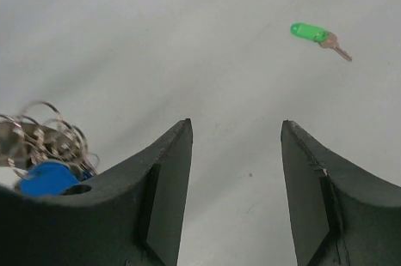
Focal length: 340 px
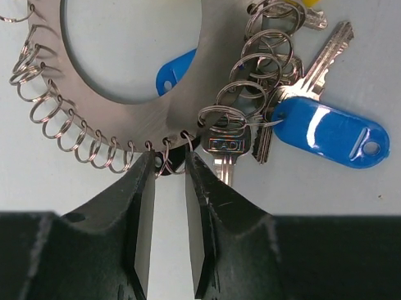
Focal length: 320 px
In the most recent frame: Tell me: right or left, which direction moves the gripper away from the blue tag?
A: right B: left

B: left

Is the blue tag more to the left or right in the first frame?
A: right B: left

B: left

